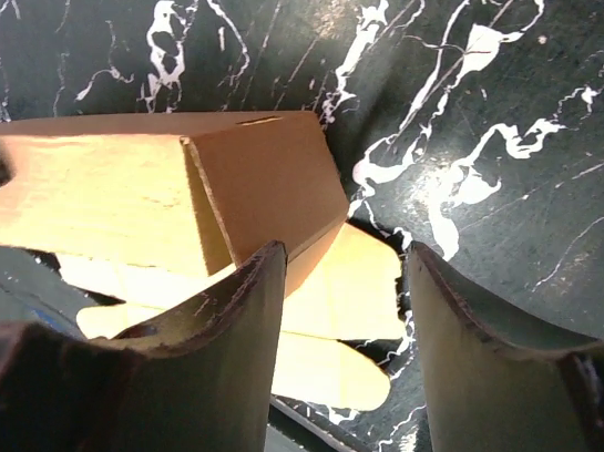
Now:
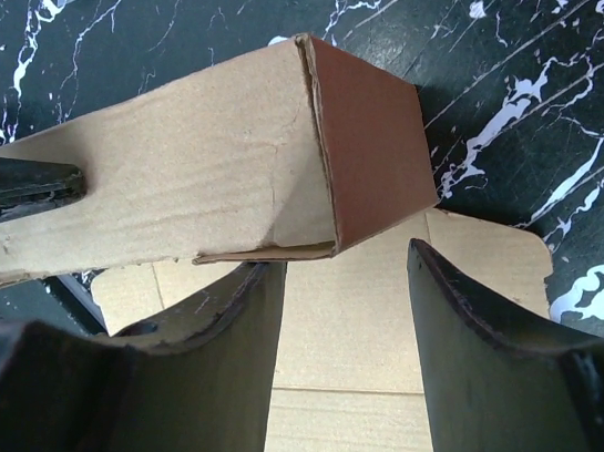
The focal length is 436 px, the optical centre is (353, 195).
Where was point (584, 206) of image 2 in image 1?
[438, 111]
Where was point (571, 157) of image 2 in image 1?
[420, 70]
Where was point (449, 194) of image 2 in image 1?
[332, 119]
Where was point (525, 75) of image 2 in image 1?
[369, 3]
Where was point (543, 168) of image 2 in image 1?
[400, 84]
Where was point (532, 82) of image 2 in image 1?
[376, 8]
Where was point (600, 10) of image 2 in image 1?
out of view
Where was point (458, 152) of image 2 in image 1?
[330, 81]
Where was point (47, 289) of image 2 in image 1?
[37, 260]
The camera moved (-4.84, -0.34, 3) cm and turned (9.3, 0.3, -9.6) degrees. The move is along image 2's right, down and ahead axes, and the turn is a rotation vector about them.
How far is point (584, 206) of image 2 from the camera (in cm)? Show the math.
Same point in image 1: (438, 111)
Lens distortion: small
Without the rotation = (438, 111) rotated by (-9.3, -0.3, 9.6) degrees = (441, 197)
Shift in x = 441 - 584 = -143 px
Pixels from centre = 441 - 353 = 88 px
Depth = (focal length · move right - pixels from centre · move ahead) / shift = (436 · (-4.84) - 88 · 3) / (-143) = (-2110.24 - 264) / (-143) = -2374.24 / (-143) = 16.6 cm
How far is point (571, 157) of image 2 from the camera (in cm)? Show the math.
Same point in image 1: (420, 70)
Lens distortion: small
Without the rotation = (420, 70) rotated by (-9.3, -0.3, 9.6) degrees = (429, 156)
Shift in x = 429 - 571 = -142 px
Pixels from centre = 429 - 353 = 76 px
Depth = (focal length · move right - pixels from centre · move ahead) / shift = (436 · (-4.84) - 76 · 3) / (-142) = (-2110.24 - 228) / (-142) = -2338.24 / (-142) = 16.5 cm
